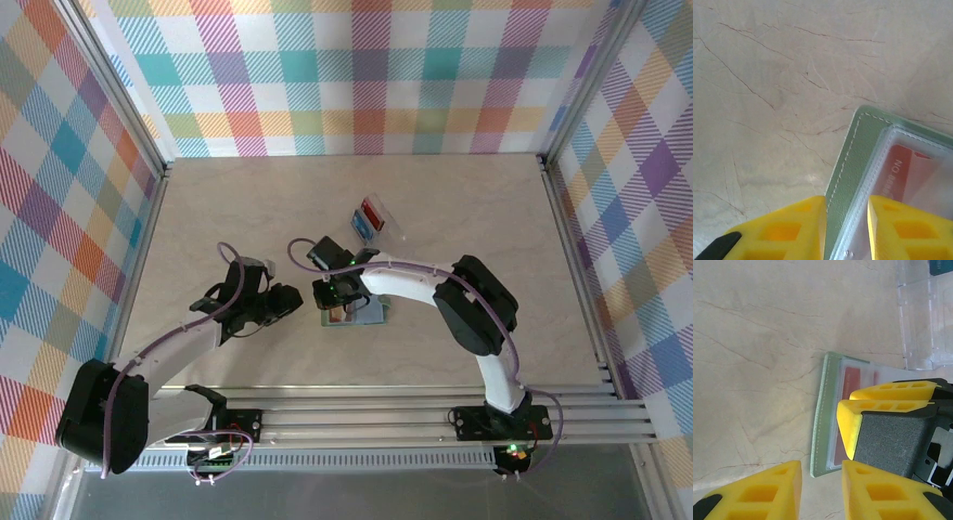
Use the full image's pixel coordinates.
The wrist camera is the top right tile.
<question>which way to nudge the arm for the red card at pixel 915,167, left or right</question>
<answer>Right</answer>
